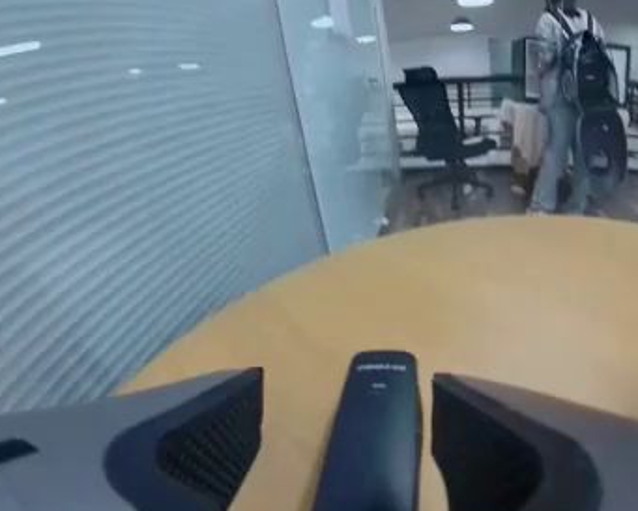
[INFO] nearer item, point (143, 289) vs point (266, 100): Point (143, 289).
[INFO] point (326, 375) ↔ point (565, 128) distance: 71.6 inches.
[INFO] depth at point (130, 350): 16.9 inches.
[INFO] direct distance point (143, 289)–point (130, 350): 4.2 inches.
[INFO] viewer distance to point (358, 328): 11.9 inches.
[INFO] distance camera to point (565, 128): 44.8 inches.
[INFO] distance camera to point (326, 375): 10.2 inches.
